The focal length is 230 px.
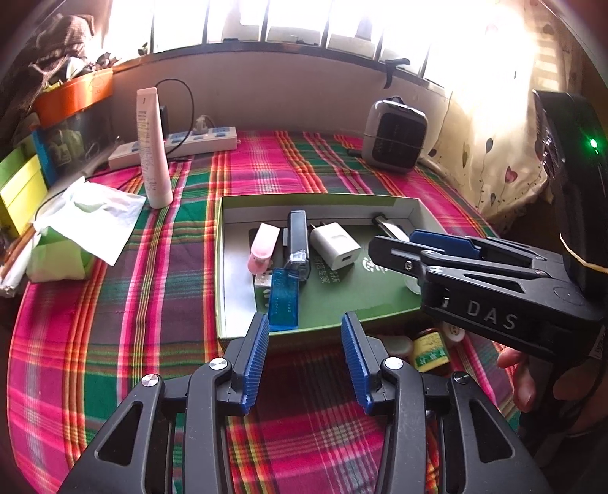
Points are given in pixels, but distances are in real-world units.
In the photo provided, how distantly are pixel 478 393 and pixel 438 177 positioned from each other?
54.3 centimetres

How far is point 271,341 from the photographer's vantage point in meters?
0.138

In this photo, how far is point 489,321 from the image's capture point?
2.39 inches

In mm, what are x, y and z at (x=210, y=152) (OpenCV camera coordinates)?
(-166, -188, 364)

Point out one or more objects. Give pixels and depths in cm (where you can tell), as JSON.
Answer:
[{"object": "white charger", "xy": [334, 245], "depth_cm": 21.0}, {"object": "blue USB stick", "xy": [283, 300], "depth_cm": 17.1}, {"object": "black bar", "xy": [297, 236], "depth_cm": 20.2}, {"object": "shallow green-lined box", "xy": [224, 266]}, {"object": "white tube", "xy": [151, 148], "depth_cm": 19.0}]

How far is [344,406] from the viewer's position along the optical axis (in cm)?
13.7

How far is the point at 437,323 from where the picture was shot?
0.592 feet

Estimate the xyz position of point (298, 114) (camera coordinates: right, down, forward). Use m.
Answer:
(-0.013, -0.348, 0.490)

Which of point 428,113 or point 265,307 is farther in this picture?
point 428,113

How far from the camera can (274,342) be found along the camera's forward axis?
0.139 meters

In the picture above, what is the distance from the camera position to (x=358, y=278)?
0.704 ft

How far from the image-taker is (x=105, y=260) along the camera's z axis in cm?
15.6

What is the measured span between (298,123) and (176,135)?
0.290 meters

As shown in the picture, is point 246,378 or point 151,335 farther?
point 151,335

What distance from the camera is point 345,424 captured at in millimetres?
128

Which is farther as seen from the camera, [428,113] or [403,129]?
[428,113]

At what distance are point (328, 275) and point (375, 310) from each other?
0.052 metres

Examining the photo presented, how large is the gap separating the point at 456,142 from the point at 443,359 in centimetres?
64.3
